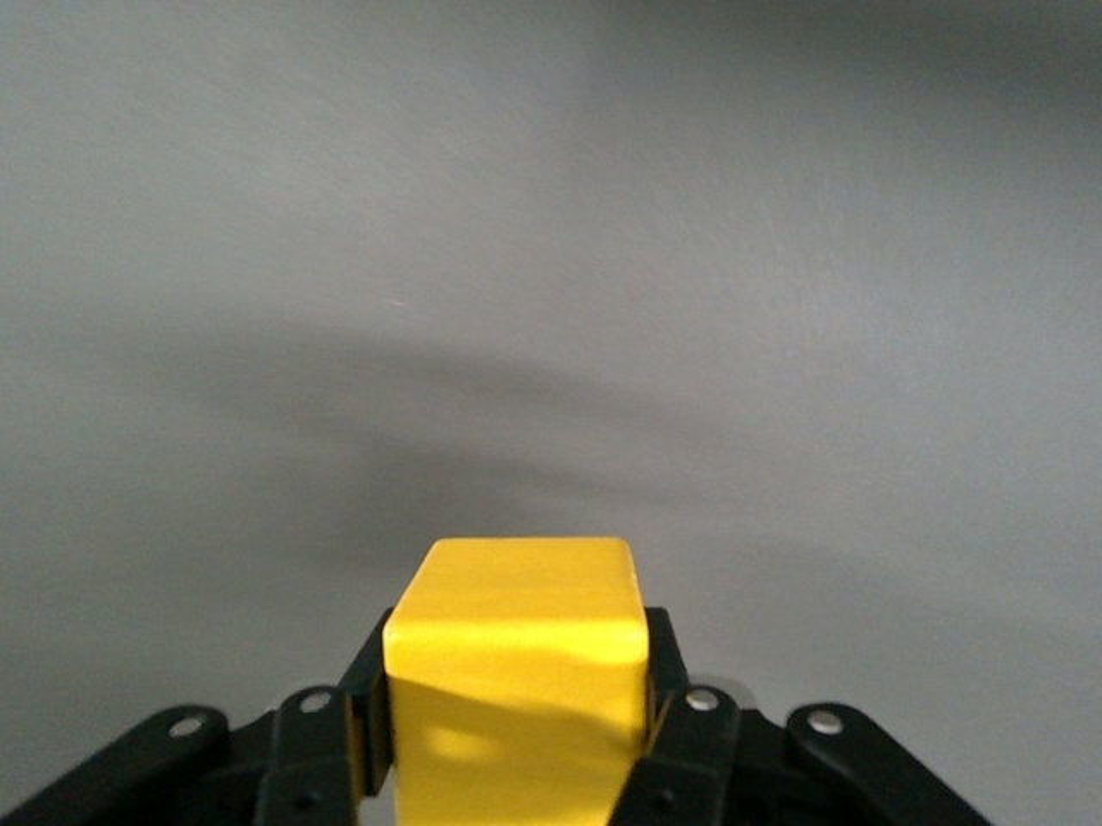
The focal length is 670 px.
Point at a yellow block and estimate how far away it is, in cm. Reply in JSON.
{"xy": [513, 637], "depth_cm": 12.3}
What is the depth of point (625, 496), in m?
0.297
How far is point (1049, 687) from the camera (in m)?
0.304
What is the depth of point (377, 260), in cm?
28.3
